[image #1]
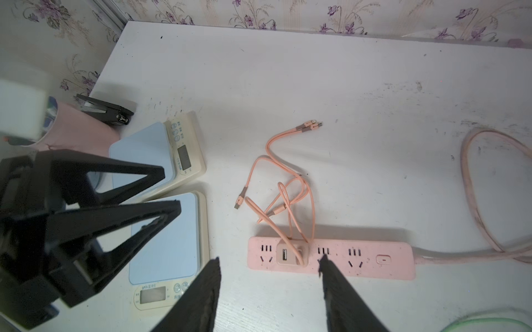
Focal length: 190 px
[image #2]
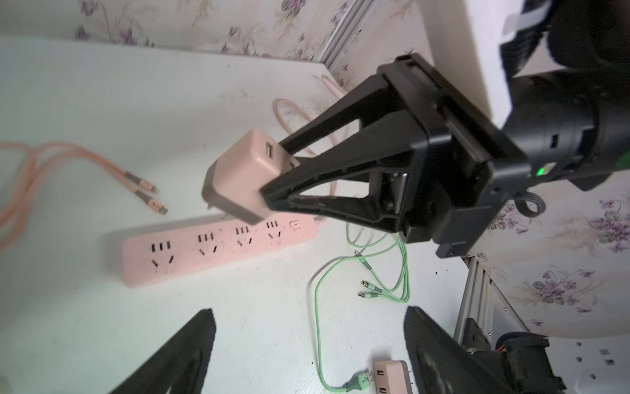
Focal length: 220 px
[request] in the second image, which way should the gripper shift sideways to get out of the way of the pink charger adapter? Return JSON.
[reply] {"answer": "right"}
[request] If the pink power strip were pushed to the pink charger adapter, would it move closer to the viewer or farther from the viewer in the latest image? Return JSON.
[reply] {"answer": "closer"}
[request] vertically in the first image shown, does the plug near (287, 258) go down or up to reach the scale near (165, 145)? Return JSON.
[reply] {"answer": "up"}
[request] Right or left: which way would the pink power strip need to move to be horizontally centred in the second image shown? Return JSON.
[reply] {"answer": "right"}
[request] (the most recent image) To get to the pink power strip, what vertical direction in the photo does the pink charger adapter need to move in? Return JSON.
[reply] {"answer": "down"}
